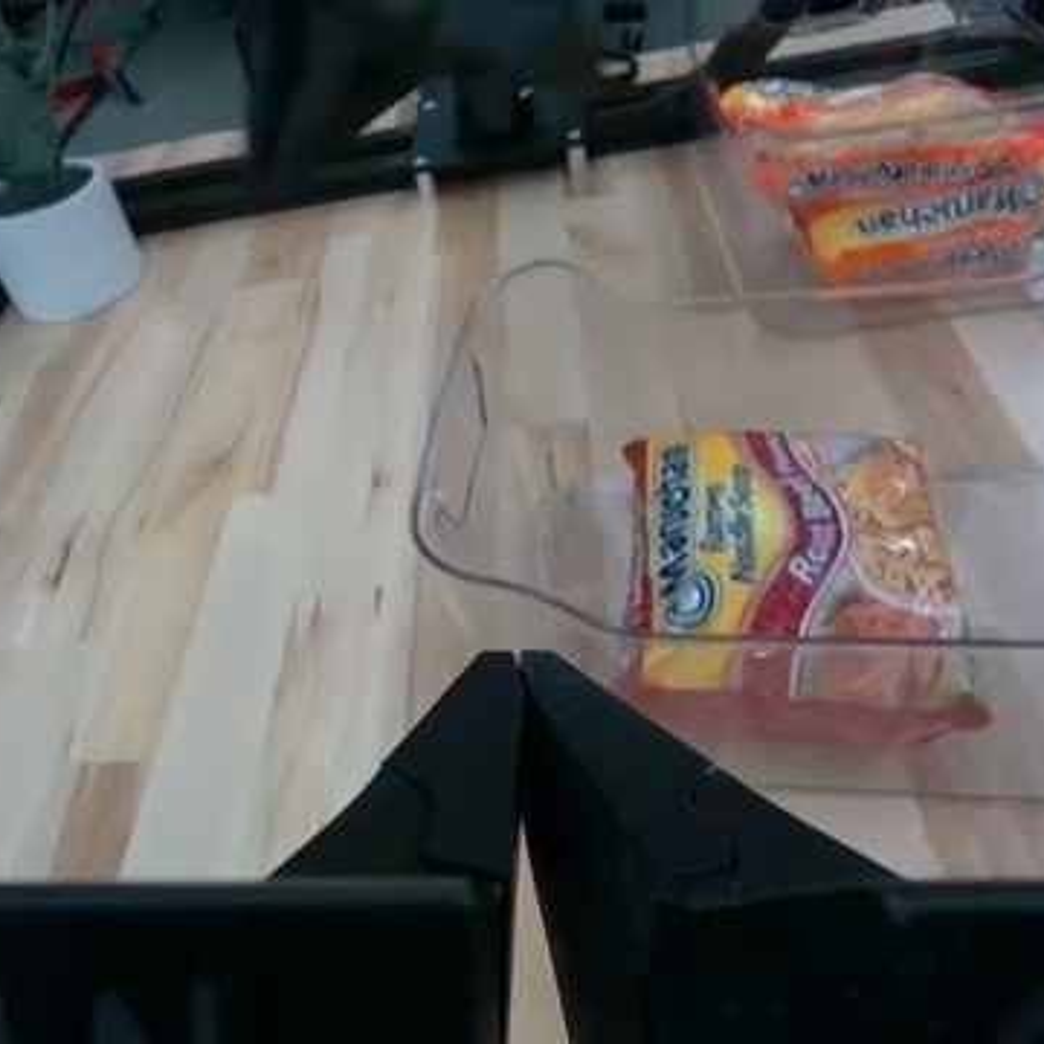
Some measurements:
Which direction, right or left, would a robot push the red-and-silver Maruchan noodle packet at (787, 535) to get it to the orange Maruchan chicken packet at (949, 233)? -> Right.
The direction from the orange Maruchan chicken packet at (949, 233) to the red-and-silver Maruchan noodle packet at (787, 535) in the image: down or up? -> Down.
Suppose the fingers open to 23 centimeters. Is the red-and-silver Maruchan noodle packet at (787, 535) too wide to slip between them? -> No.
